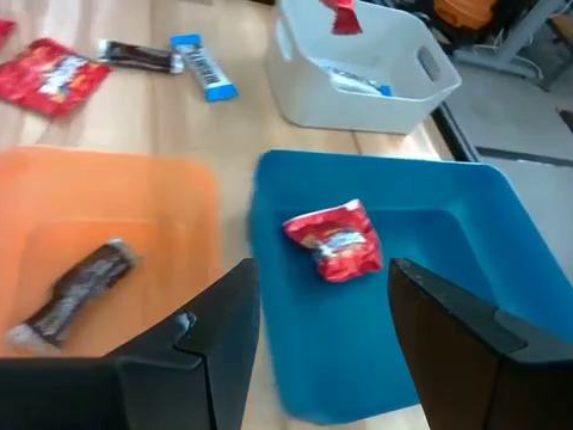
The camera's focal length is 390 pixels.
How many centimetres is the red candy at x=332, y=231 from the camera along each axis? The axes are x right, y up, z backward; give signed x, y, z.
(2.8, -1.5, -33.1)
